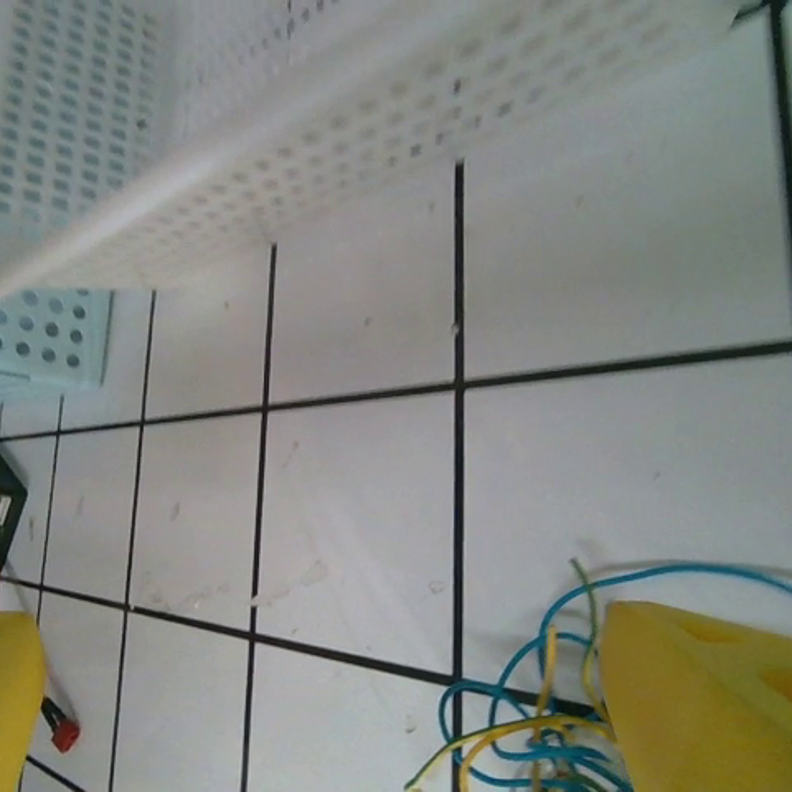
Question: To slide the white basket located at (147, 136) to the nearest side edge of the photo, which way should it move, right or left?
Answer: Left

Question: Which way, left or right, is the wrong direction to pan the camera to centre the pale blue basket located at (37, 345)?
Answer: Right

